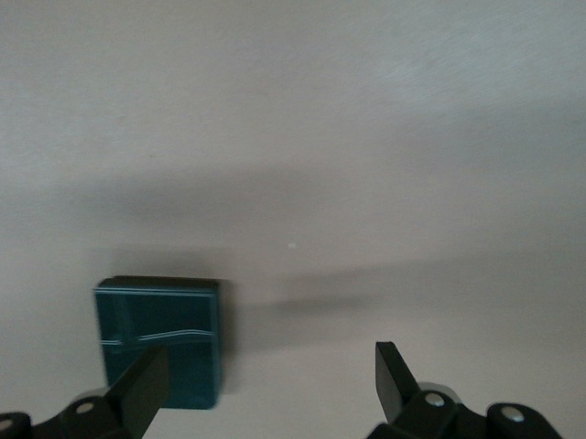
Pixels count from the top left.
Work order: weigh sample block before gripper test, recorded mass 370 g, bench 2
If I'm looking through this camera, how far away is the point located at column 160, row 329? Answer in centimeters.
21 centimeters

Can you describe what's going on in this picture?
A dark teal, glossy block-like object sits on a plain, pale surface. Two black gripper fingers reach in from the bottom edge, one of them overlapping the object. Soft shadows fall across the otherwise empty surface.

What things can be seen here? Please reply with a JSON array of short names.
["dark teal block-like object", "left black gripper finger", "right black gripper finger", "pale surface"]

Calculate the distance from the point at column 115, row 274 to the point at column 29, row 152. Answer in centimeters.
9 centimeters

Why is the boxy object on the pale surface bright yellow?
It isn't yellow; it's a dark teal colour.

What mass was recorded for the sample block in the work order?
The recorded mass was 370 g.

